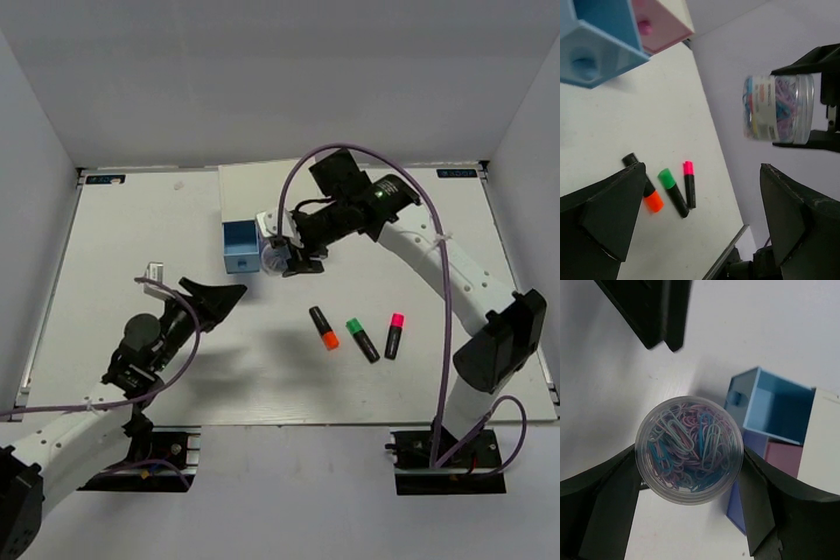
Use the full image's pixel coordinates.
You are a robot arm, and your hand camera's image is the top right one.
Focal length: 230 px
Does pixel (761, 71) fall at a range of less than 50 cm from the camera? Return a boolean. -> false
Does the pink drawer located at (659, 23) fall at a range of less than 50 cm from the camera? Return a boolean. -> true
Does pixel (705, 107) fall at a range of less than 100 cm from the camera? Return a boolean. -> true
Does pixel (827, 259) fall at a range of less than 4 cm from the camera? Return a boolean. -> false
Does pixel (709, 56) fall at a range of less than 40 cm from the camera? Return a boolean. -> false
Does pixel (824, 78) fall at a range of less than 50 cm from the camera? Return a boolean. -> true
